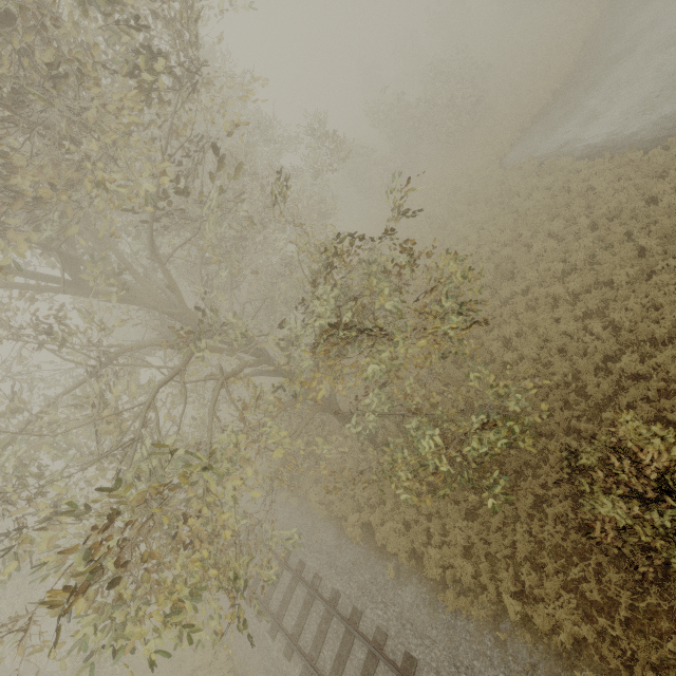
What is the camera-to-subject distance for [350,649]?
392 inches

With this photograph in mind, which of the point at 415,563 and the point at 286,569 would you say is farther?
the point at 286,569

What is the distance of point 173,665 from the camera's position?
49.9ft

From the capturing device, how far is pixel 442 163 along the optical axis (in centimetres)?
2541

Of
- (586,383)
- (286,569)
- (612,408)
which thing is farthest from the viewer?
(286,569)

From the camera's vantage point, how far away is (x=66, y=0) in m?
4.12

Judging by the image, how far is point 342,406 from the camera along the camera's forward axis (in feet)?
56.4

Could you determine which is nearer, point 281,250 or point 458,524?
point 458,524

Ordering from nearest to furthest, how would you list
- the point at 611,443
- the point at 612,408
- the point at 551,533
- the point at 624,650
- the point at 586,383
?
1. the point at 611,443
2. the point at 624,650
3. the point at 551,533
4. the point at 612,408
5. the point at 586,383

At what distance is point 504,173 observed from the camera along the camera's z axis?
18.8m

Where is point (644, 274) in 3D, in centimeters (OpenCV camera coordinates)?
(996, -208, 1098)

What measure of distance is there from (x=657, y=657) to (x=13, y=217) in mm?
15050

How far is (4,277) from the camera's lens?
22.3 feet

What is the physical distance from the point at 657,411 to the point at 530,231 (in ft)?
30.5

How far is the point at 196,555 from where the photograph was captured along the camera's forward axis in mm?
4980

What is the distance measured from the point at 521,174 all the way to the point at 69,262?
804 inches

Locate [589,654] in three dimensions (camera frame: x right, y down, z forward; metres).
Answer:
(5.42, 6.80, 7.27)

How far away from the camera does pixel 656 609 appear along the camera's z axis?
707 centimetres

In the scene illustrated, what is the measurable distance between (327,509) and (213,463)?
7.81 m

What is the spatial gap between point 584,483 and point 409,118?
2615 centimetres

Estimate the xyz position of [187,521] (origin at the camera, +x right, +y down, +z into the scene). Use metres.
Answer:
(-2.58, 3.14, 5.79)

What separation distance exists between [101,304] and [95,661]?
1652 centimetres
